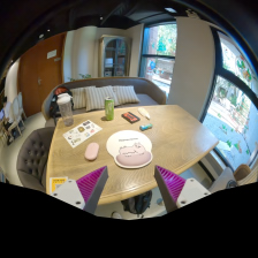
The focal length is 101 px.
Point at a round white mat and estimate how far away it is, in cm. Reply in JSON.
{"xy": [127, 142], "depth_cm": 52.0}
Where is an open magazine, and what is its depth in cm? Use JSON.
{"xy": [81, 133], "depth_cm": 55.2}
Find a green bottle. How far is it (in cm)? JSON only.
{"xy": [110, 108], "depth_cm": 62.3}
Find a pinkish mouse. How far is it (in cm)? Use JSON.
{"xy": [92, 151], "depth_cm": 43.1}
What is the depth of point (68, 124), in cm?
58.4
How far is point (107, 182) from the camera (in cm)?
34.1
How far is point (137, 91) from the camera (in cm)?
174.1
